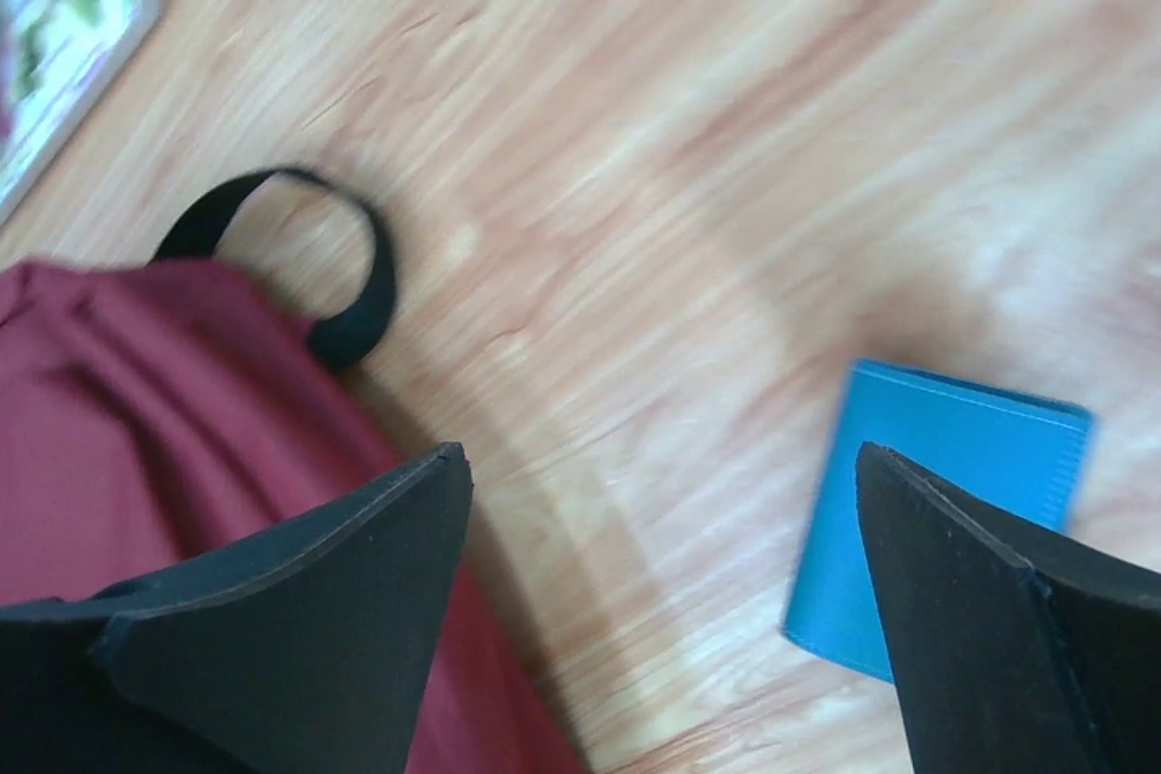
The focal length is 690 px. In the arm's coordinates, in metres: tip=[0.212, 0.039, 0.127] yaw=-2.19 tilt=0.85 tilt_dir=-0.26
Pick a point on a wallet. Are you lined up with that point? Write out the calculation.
Wallet: pixel (998, 439)
Going straight down, the gripper lands at: (767, 402)
Error right in the image ≈ 0.078 m
Error up in the image ≈ -0.007 m
Image right, in the arm's axes = (cos(yaw), sin(yaw)) = (cos(-2.19), sin(-2.19)) = (-0.580, -0.814)
Image up, in the arm's axes = (-sin(yaw), cos(yaw)) = (0.814, -0.580)
Move = error right × image right + error up × image up = 0.078 × (-0.580, -0.814) + (-0.007) × (0.814, -0.580) = (-0.051, -0.059) m
Target = tip + move = (0.212, 0.039) + (-0.051, -0.059) = (0.161, -0.020) m
Distance to move = √((-0.051)² + (-0.059)²) = 0.078 m
Lined up (within 0.02 m)? 0.078 ≥ 0.02, so no
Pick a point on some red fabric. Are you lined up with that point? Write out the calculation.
Red fabric: pixel (178, 431)
Going straight down, the gripper lands at: (767, 402)
Error right in the image ≈ -0.208 m
Error up in the image ≈ -0.010 m
Image right, in the arm's axes = (cos(yaw), sin(yaw)) = (cos(-2.19), sin(-2.19)) = (-0.580, -0.814)
Image up, in the arm's axes = (-sin(yaw), cos(yaw)) = (0.814, -0.580)
Move = error right × image right + error up × image up = -0.208 × (-0.580, -0.814) + (-0.010) × (0.814, -0.580) = (0.112, 0.175) m
Target = tip + move = (0.212, 0.039) + (0.112, 0.175) = (0.324, 0.214) m
Distance to move = √(0.112² + 0.175²) = 0.208 m
Lined up (within 0.02 m)? 0.208 ≥ 0.02, so no
